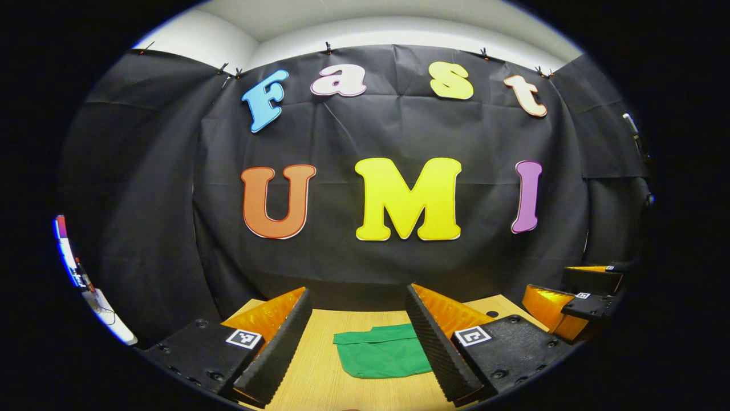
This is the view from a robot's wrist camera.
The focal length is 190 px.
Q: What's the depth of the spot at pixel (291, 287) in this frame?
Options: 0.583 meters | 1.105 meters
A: 0.583 meters
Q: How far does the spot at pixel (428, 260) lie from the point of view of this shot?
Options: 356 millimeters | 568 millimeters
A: 568 millimeters
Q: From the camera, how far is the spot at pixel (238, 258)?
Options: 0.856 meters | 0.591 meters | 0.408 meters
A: 0.591 meters
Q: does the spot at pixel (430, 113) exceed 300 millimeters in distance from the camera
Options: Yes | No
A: Yes
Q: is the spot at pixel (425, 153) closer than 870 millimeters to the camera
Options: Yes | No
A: Yes
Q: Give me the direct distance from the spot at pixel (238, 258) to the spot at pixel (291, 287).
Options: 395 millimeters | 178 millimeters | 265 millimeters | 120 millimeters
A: 265 millimeters
